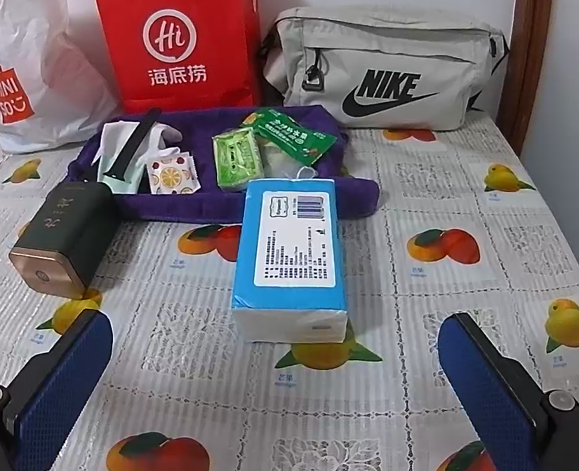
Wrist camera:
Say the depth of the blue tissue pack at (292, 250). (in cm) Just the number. 32.7
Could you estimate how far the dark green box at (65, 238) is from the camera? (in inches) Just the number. 13.4
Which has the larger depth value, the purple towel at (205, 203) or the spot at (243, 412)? purple towel at (205, 203)
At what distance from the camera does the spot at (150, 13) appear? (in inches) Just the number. 18.7
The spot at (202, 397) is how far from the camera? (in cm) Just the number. 29.3
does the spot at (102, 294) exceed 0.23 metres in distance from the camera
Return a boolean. true
